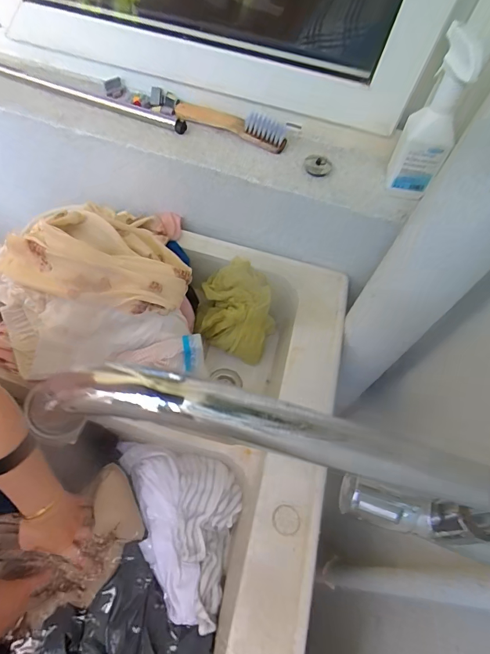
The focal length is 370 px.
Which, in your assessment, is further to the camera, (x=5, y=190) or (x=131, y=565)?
(x=5, y=190)

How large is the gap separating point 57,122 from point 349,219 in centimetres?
52.0

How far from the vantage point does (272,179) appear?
60.6cm

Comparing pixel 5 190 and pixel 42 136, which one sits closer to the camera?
pixel 42 136

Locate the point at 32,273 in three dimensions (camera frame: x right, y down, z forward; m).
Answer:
(-0.312, -0.078, 0.518)

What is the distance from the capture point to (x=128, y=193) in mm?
708

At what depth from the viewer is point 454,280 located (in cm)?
47.8

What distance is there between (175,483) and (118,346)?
0.755ft

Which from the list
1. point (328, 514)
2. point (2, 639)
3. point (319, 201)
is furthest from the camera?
point (328, 514)

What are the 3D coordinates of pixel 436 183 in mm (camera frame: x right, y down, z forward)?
(209, -158, 435)

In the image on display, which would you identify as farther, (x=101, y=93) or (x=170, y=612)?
(x=101, y=93)

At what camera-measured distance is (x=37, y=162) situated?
2.328ft

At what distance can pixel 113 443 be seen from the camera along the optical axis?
599mm

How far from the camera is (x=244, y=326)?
65.2 cm

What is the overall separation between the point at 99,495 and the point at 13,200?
68.6cm

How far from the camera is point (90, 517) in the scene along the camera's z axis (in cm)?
52.1

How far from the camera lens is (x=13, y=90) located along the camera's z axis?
25.68 inches

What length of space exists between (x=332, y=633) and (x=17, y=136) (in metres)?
1.043

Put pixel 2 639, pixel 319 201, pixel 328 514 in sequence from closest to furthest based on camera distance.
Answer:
pixel 2 639 → pixel 319 201 → pixel 328 514

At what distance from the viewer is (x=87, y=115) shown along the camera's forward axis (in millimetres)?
647

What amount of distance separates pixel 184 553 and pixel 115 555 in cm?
9.8

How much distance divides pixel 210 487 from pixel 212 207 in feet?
1.573

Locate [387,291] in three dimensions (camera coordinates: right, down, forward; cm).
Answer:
(19.9, -4.8, 54.3)
